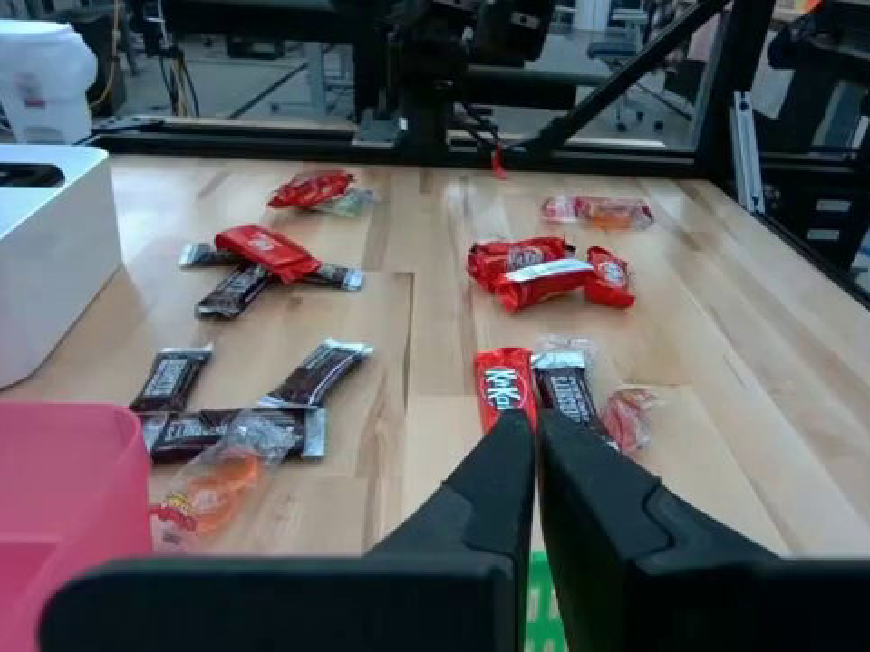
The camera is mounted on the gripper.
Which direction and how far sideways to align the fingertips with the slatted green plastic basket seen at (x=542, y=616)?
Right 1.3 centimeters.
The slatted green plastic basket: how far above or below the gripper axis, as the wrist camera sees it?
a) up 12.5 centimeters
b) down 12.5 centimeters
b
How far in front of the end effector tip, along its axis, is the red candy bar seen at (x=502, y=372)?
a) 36.5 centimeters
b) 21.2 centimeters
b
In this picture, how far from the camera is the slatted green plastic basket?
a) 22.5 centimeters
b) 11.2 centimeters
a
